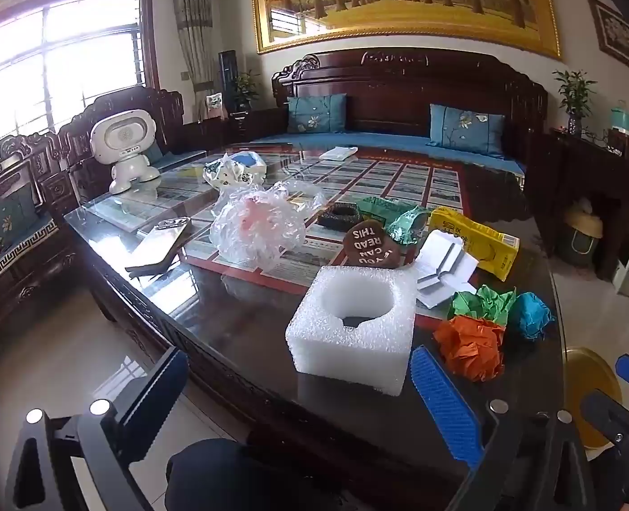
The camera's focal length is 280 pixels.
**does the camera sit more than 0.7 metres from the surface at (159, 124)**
Yes.

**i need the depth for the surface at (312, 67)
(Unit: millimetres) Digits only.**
1864

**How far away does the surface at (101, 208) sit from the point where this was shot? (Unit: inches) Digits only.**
27.1

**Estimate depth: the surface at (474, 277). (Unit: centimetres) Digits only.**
29.5

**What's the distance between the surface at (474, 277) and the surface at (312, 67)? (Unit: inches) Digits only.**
87.3

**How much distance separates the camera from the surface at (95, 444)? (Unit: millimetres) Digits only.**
41

